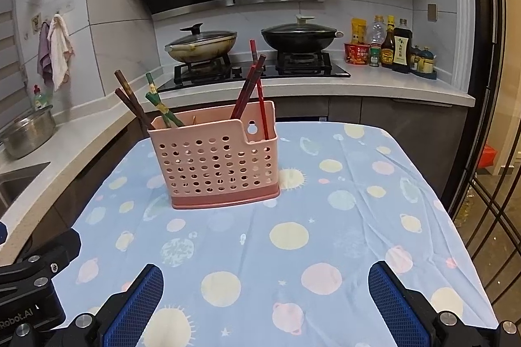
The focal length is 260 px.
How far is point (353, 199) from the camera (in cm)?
39.8
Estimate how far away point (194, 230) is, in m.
0.366
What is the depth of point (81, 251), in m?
0.336
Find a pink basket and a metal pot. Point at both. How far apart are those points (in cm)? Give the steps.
Pink basket: pixel (214, 163), depth ~ 36.1 cm
Metal pot: pixel (200, 46), depth ~ 84.6 cm
Offset in the image plane ~ 56.3 cm
Depth offset = 84.6 - 36.1 = 48.5 cm
Total distance = sqrt(offset in the image plane**2 + depth offset**2) = sqrt(56.3**2 + 48.5**2) = 74.3 cm
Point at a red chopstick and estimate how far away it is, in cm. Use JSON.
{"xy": [261, 104], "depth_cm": 37.0}
